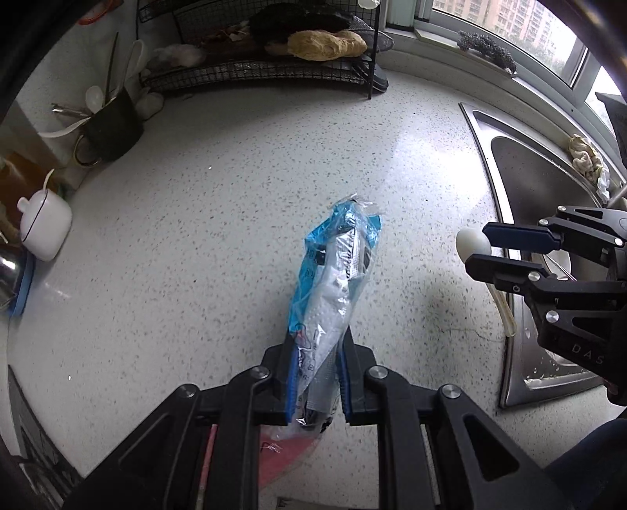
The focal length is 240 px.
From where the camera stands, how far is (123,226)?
19.3 cm

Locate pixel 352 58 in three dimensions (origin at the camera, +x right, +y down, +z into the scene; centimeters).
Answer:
(4.8, -26.3, 22.4)

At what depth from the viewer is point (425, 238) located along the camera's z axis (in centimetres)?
17.3

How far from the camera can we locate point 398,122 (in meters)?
0.235

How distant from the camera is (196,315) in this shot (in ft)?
0.501

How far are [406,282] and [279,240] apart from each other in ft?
0.315

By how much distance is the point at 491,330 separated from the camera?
0.454 feet

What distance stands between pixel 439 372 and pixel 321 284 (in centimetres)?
10.3

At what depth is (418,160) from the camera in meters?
0.210

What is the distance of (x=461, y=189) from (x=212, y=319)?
243 mm

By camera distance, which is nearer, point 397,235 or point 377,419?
point 377,419

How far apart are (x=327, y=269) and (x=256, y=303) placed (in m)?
0.068

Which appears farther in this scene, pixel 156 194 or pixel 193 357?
pixel 156 194

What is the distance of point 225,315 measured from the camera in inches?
6.01

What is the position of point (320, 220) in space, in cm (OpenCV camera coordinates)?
(0.4, -3.2, 18.2)

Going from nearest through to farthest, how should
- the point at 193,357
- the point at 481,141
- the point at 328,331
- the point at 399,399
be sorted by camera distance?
the point at 399,399 < the point at 328,331 < the point at 193,357 < the point at 481,141

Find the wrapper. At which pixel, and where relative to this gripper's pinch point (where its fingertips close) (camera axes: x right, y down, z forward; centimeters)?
(333, 274), offset (0.9, -3.0, -2.2)

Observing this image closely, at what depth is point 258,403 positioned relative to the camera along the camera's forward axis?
64mm
